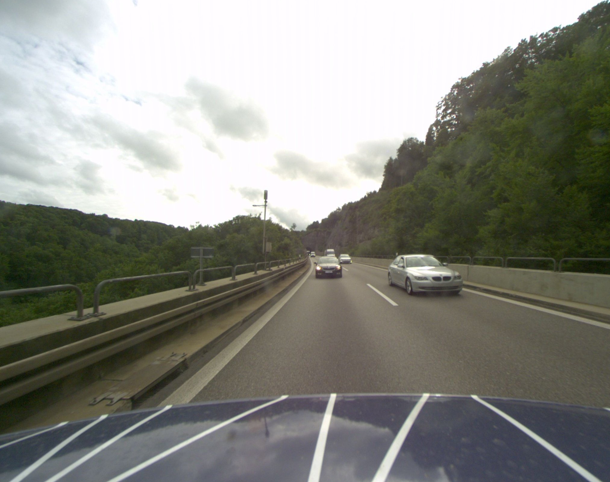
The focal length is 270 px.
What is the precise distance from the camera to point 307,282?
54.5 feet

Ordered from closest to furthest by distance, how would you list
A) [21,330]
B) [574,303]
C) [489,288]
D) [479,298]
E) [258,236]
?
1. [574,303]
2. [479,298]
3. [489,288]
4. [21,330]
5. [258,236]

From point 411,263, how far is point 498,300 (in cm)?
480

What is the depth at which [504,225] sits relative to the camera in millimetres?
14432

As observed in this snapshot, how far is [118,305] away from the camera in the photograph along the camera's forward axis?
2169 inches

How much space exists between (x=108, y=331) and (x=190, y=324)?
63.6 inches

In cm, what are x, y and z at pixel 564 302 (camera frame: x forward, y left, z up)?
(651, -690, -163)

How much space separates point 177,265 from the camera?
229 ft

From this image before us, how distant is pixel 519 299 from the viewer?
7.56 m

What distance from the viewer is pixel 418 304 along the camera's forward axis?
27.1ft

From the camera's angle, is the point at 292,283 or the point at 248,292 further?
the point at 292,283

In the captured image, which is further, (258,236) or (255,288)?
(258,236)

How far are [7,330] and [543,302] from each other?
71.8m

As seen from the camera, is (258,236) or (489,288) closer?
(489,288)

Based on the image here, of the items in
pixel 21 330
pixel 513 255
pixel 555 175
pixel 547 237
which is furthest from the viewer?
pixel 21 330

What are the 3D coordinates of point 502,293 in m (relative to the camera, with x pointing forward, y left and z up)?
(8.81, -6.92, -1.83)

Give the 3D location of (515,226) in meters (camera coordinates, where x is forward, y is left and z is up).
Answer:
(12.17, -10.10, 0.73)

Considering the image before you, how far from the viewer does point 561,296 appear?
6564 millimetres

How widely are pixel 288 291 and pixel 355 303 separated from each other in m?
4.35

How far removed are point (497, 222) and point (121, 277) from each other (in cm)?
6755

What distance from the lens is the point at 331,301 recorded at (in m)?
9.67

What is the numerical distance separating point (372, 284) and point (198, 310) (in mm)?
10586

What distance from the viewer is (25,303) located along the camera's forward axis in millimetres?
44672
